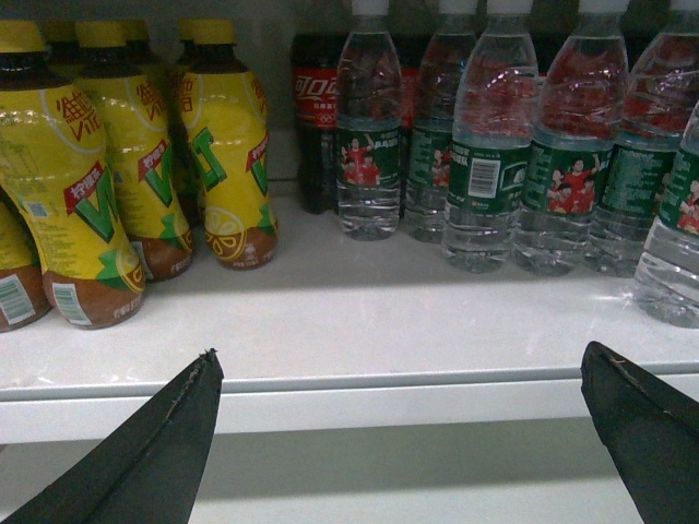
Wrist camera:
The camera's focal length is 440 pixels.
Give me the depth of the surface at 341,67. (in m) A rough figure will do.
about 0.39m
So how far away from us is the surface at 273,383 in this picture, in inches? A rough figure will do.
about 11in
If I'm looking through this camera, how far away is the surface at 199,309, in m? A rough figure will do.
about 0.36m
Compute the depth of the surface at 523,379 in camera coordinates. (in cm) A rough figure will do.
about 30cm
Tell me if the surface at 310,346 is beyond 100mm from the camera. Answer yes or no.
yes
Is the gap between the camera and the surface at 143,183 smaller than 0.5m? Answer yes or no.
yes
